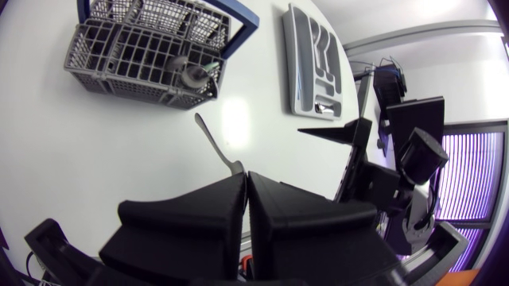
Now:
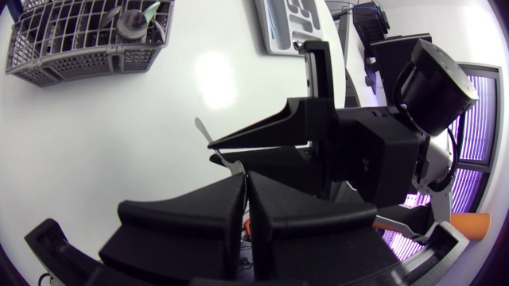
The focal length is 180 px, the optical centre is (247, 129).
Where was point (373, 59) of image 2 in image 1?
[387, 122]
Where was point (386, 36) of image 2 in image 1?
[402, 99]
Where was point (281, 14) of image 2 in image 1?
[308, 78]
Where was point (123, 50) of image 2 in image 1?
[182, 94]
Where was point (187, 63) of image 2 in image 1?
[222, 110]
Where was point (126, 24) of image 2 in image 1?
[188, 73]
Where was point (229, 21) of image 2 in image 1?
[263, 79]
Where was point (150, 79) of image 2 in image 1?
[189, 117]
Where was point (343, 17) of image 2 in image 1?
[365, 78]
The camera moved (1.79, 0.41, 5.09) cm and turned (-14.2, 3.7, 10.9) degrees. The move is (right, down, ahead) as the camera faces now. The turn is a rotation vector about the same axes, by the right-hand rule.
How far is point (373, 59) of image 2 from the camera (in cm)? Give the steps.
Match in image 1: (387, 122)
Lens distortion: too large to triangulate
Depth ≈ 112.2 cm
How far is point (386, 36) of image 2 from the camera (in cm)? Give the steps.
Match in image 1: (402, 99)
Lens distortion: too large to triangulate
Depth ≈ 87.3 cm
